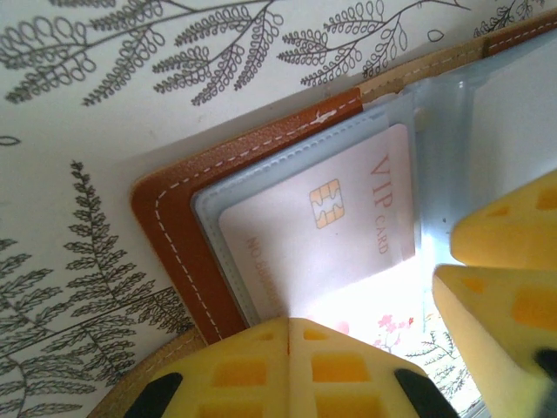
**Is point (x=314, y=176) nearer to the point the photo was taken from than point (x=408, y=237)?**
yes

**How far away does point (x=411, y=130) sit from the point where this was shot?**
3.6 inches

**What's the z-distance of point (x=179, y=282) from the camera?**
3.0 inches

**is point (x=422, y=266) further away than 2 inches from cam**
yes

